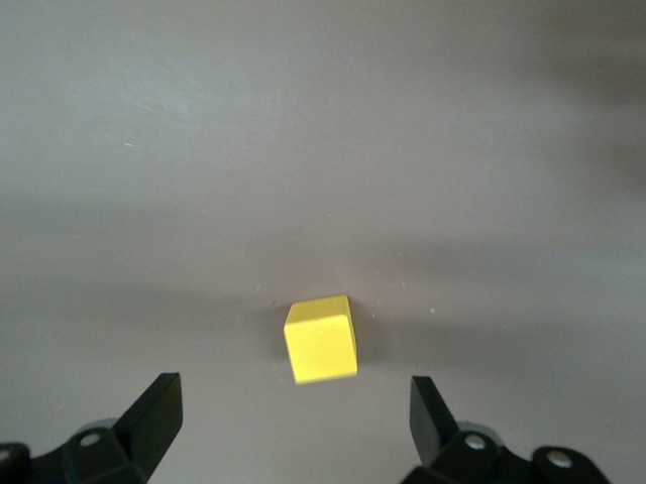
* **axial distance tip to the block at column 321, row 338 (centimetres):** 12.9
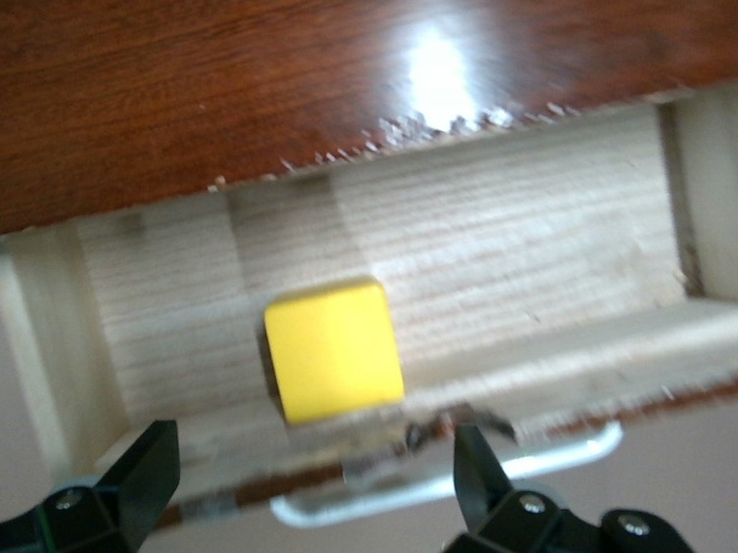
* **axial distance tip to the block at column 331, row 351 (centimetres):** 2.8
